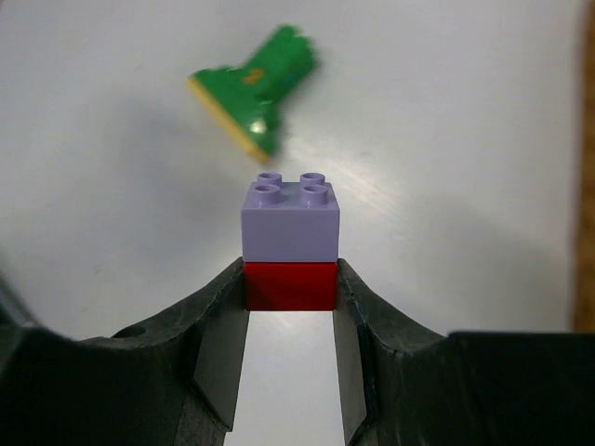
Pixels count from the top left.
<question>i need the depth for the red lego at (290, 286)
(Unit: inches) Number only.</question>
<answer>5.1</answer>
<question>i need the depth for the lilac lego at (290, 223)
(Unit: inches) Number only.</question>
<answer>4.7</answer>
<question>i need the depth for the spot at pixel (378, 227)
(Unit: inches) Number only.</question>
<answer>11.2</answer>
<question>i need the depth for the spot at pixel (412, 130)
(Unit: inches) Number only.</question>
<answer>11.2</answer>
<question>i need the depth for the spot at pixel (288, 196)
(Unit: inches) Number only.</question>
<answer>5.0</answer>
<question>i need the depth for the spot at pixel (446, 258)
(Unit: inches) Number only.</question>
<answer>10.5</answer>
